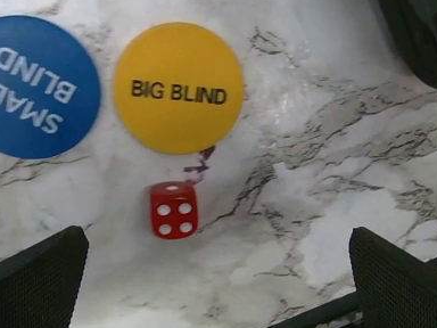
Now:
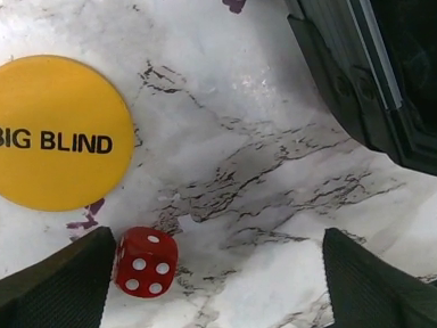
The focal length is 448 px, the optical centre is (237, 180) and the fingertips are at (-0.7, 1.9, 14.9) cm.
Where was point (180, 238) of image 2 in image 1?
[274, 183]
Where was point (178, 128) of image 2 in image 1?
[277, 84]
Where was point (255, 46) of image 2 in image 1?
[342, 14]
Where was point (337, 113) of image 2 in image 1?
[414, 64]
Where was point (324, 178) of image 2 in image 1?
[397, 132]
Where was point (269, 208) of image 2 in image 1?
[349, 159]
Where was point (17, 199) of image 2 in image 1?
[148, 144]
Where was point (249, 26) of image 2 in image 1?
out of view
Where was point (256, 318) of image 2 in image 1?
[336, 262]
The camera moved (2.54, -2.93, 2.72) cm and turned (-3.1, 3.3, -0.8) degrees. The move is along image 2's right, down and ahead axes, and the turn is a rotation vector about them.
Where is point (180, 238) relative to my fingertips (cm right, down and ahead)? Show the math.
In image 1: (274, 183)
Lens distortion: small
Without the rotation = (274, 183) rotated by (3.1, -3.3, 0.8) degrees = (248, 159)
Parallax in y = 159 - 238 = -79 px
Pixels from centre = 159 - 180 = -21 px
Depth = (focal length * move down - pixels from centre * move ahead) / parallax = (448 * (-2.93) - (-21) * 2.72) / (-79) = (-1312.64 - (-57.12)) / (-79) = -1255.52 / (-79) = 15.9 cm
Right of the camera = (x - centre x) * depth / focal length = (180 - 237) * 15.9 / 448 = -2.0 cm
Down from the camera = (y - centre y) * depth / focal length = (238 - 180) * 15.9 / 448 = 2.1 cm
From the fingertips = (right, down, depth) - fingertips = (-2.0, 2.1, 15.9) - (-0.7, 1.9, 14.9) = (-1.3, 0.2, 1.0) cm
If I closed now, would that point be between the fingertips? yes
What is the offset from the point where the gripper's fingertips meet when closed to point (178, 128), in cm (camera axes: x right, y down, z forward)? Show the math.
In image 1: (277, 84)
Lens distortion: small
Without the rotation = (277, 84) rotated by (3.1, -3.3, 0.8) degrees = (253, 59)
Parallax in x = 253 - 178 = 75 px
Pixels from centre = 253 - 237 = 16 px
Depth = (focal length * move right - pixels from centre * move ahead) / parallax = (448 * 2.54 - 16 * 2.72) / 75 = (1137.92 - 43.52) / 75 = 1094.4 / 75 = 14.6 cm
Right of the camera = (x - centre x) * depth / focal length = (178 - 237) * 14.6 / 448 = -1.9 cm
Down from the camera = (y - centre y) * depth / focal length = (128 - 180) * 14.6 / 448 = -1.7 cm
From the fingertips = (right, down, depth) - fingertips = (-1.9, -1.7, 14.6) - (-0.7, 1.9, 14.9) = (-1.2, -3.6, -0.3) cm
If I closed now, would that point be between the fingertips? no
